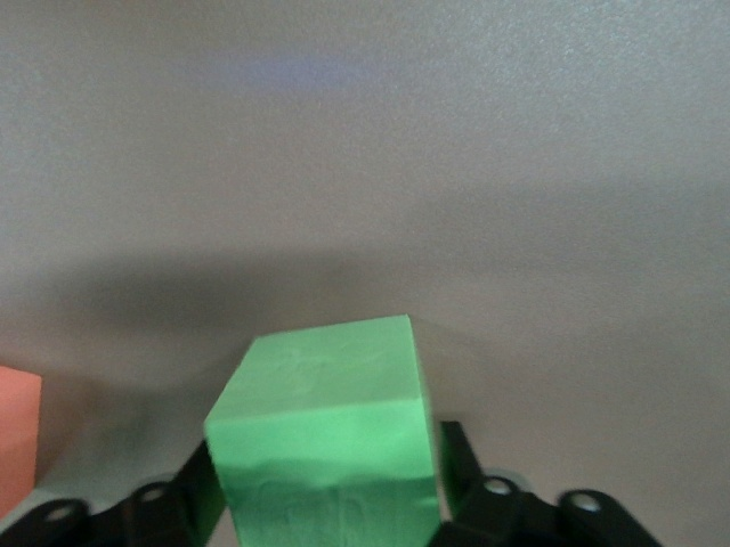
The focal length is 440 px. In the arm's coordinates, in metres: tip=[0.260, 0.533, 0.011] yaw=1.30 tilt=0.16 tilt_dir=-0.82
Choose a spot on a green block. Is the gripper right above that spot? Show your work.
Green block: at (325, 438)
Spot straight below the gripper: (338, 435)
Gap right in the image ≈ 0.004 m
Gap up in the image ≈ 0.031 m
Image right, in the arm's axes = (cos(yaw), sin(yaw)) = (cos(1.30), sin(1.30)) = (0.267, 0.964)
Image up, in the arm's axes = (-sin(yaw), cos(yaw)) = (-0.964, 0.267)
Move = gap right × image right + gap up × image up = 0.004 × (0.267, 0.964) + 0.031 × (-0.964, 0.267) = (-0.029, 0.012) m
New position = tip + move = (0.260, 0.533) + (-0.029, 0.012) = (0.231, 0.545) m
Distance to move = √((-0.029)² + 0.012²) = 0.031 m
Lined up (within 0.02 m)? 0.031 ≥ 0.02, so no
